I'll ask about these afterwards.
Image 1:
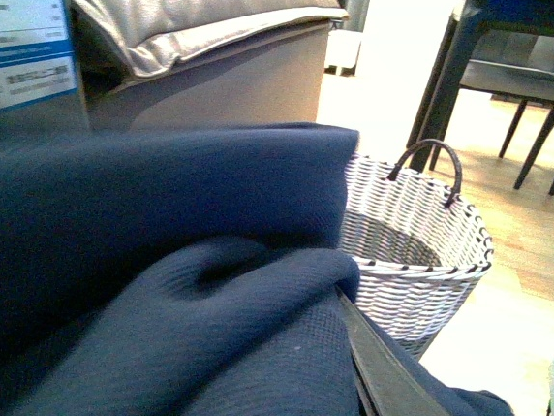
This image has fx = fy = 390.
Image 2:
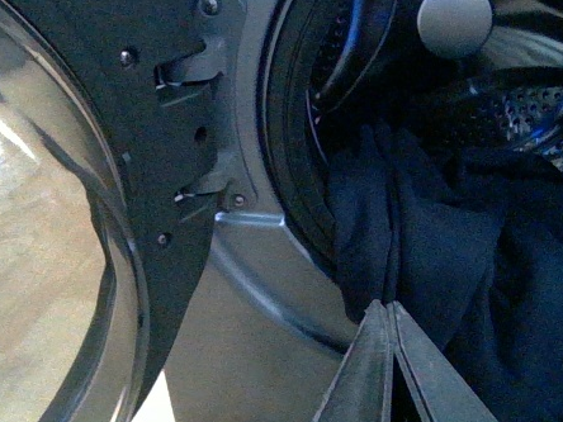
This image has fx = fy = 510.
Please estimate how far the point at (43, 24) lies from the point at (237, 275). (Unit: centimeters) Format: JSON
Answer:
{"answer_cm": 27.8}
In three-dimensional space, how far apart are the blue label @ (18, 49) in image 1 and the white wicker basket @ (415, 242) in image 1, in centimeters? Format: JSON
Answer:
{"answer_cm": 67.0}
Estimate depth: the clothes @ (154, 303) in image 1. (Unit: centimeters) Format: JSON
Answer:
{"answer_cm": 6.6}
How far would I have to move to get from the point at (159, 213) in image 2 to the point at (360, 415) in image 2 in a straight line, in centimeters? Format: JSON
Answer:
{"answer_cm": 28.3}
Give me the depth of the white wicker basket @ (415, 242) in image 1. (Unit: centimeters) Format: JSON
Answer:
{"answer_cm": 71.7}
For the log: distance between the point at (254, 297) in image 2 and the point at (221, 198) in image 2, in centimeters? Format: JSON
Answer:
{"answer_cm": 10.4}
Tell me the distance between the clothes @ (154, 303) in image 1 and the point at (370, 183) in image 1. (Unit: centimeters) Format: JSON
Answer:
{"answer_cm": 73.6}
